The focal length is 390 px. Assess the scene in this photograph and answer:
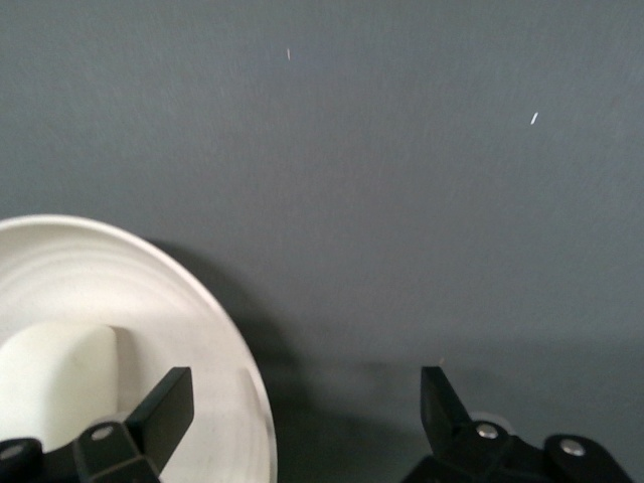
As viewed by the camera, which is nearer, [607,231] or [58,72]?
[607,231]

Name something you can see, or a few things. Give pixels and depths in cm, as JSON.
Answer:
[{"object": "plate", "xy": [121, 273], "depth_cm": 17.8}, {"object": "bun", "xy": [55, 378], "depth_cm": 15.1}]

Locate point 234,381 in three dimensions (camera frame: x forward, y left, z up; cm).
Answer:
(16.6, 3.8, -5.9)

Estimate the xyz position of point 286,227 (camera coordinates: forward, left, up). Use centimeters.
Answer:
(17.4, 1.7, 0.7)

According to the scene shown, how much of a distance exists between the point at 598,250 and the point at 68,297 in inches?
9.34

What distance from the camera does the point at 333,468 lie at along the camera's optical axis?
0.176 meters

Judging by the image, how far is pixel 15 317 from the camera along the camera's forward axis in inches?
7.45

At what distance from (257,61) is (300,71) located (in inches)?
0.80

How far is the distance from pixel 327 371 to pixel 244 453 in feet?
0.162

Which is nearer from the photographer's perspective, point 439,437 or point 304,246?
point 439,437

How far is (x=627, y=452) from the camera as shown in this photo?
0.522ft

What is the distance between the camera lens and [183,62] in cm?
17.7

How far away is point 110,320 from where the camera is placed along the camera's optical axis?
18.2 centimetres

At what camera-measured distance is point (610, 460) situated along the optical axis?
92 mm

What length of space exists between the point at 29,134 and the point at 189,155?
0.084 meters

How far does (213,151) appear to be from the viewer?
6.95 inches

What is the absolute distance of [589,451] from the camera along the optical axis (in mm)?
93

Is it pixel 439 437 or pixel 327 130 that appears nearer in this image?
pixel 439 437
